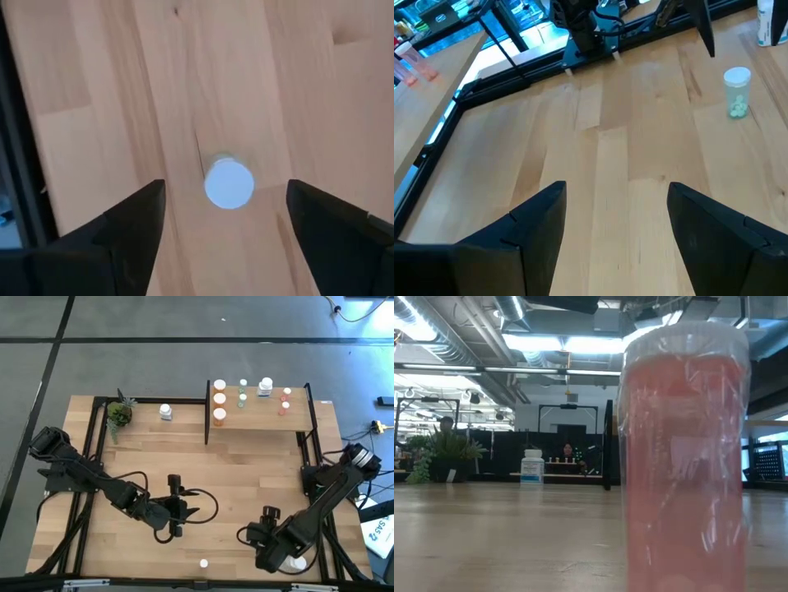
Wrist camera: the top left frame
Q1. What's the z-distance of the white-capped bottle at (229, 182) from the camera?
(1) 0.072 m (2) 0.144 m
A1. (2) 0.144 m

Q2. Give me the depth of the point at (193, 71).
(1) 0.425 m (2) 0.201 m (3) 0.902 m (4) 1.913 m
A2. (2) 0.201 m

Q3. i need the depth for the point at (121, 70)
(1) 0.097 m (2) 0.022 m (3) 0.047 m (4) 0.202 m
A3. (4) 0.202 m

